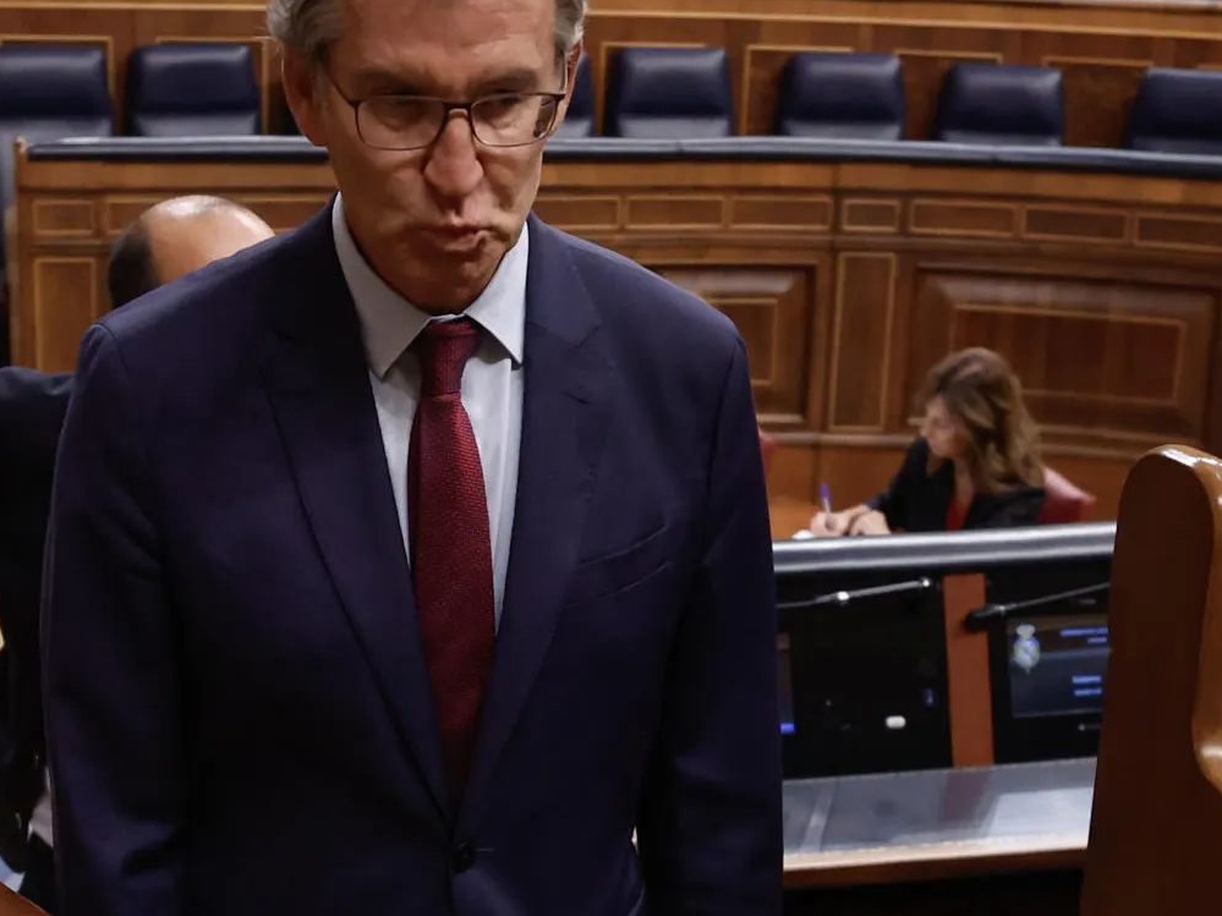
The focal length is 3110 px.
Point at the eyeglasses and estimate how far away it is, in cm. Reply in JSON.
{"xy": [437, 111], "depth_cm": 185.7}
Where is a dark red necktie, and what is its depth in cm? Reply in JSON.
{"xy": [448, 608], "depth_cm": 192.3}
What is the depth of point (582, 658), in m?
1.943
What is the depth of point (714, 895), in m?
2.033
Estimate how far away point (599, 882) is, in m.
1.995
